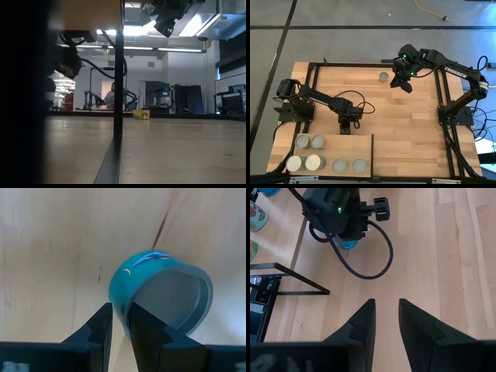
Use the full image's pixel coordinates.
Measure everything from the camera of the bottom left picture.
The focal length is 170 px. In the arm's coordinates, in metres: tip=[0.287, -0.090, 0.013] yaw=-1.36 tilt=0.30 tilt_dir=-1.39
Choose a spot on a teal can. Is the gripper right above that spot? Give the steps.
Teal can: pixel (159, 297)
Spot straight below the gripper: (119, 309)
Offset right in the image ≈ 0.038 m
Offset up in the image ≈ -0.002 m
Image right, in the arm's axes = (cos(yaw), sin(yaw)) = (cos(-1.36), sin(-1.36)) = (0.209, -0.978)
Image up, in the arm's axes = (-sin(yaw), cos(yaw)) = (0.978, 0.209)
Move = offset right · image right + offset up · image up = 0.038 · (0.209, -0.978) + (-0.002) · (0.978, 0.209) = (0.006, -0.038) m
New position = tip + move = (0.287, -0.090) + (0.006, -0.038) = (0.293, -0.128) m
Length of the move = √(0.006² + (-0.038)²) = 0.038 m
Lined up (within 0.02 m)? 0.038 ≥ 0.02, so no
